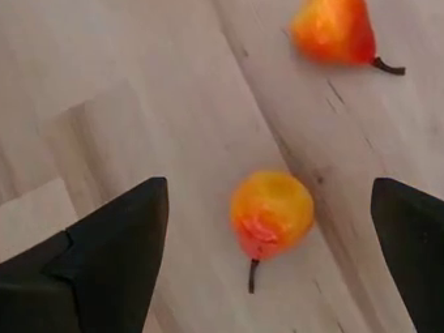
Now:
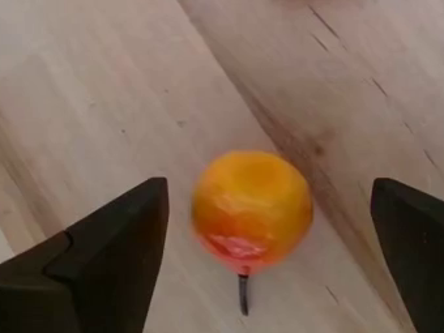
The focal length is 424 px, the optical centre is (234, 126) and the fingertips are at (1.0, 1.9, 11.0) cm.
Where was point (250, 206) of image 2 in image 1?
[273, 207]
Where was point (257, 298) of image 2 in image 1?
[262, 281]
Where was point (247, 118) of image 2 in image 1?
[274, 149]
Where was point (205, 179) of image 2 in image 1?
[244, 185]
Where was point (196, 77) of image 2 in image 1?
[242, 116]
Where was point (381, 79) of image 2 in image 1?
[370, 136]
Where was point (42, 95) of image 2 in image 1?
[126, 112]
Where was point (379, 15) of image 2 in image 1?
[373, 93]
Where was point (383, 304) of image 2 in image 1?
[351, 297]
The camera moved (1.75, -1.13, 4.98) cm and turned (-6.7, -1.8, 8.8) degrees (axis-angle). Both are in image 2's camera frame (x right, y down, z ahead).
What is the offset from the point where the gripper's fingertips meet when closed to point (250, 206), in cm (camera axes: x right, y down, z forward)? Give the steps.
Match in image 1: (273, 207)
Lens distortion: small
Corrected for the turn = (273, 207) rotated by (6.7, 1.8, -8.8) degrees = (294, 149)
Shift in y = 149 − 206 = -57 px
Pixels from centre = 149 − 126 = 23 px
Depth = (focal length × move down − pixels from centre × move ahead) / shift = (424 × (-1.13) − 23 × 4.98) / (-57) = (-479.12 − 114.54) / (-57) = -593.66 / (-57) = 10.4 cm
Right of the camera = (x − centre x) × depth / focal length = (250 − 234) × 10.4 / 424 = 0.4 cm
Down from the camera = (y − centre y) × depth / focal length = (206 − 126) × 10.4 / 424 = 2.0 cm
Offset = (right, down, depth) − fingertips = (0.4, 2.0, 10.4) − (1.0, 1.9, 11.0) = (-0.6, 0.1, -0.6) cm
Would the fingertips close on that exact spot? yes
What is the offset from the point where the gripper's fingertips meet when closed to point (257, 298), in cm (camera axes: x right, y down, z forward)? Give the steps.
Match in image 1: (262, 281)
Lens distortion: small
Corrected for the turn = (262, 281) rotated by (6.7, 1.8, -8.8) degrees = (293, 221)
Shift in y = 221 − 298 = -77 px
Pixels from centre = 221 − 126 = 95 px
Depth = (focal length × move down − pixels from centre × move ahead) / shift = (424 × (-1.13) − 95 × 4.98) / (-77) = (-479.12 − 473.1) / (-77) = -952.22 / (-77) = 12.4 cm
Right of the camera = (x − centre x) × depth / focal length = (257 − 234) × 12.4 / 424 = 0.7 cm
Down from the camera = (y − centre y) × depth / focal length = (298 − 126) × 12.4 / 424 = 5.0 cm
Offset = (right, down, depth) − fingertips = (0.7, 5.0, 12.4) − (1.0, 1.9, 11.0) = (-0.3, 3.1, 1.4) cm
Would the fingertips close on that exact spot? no
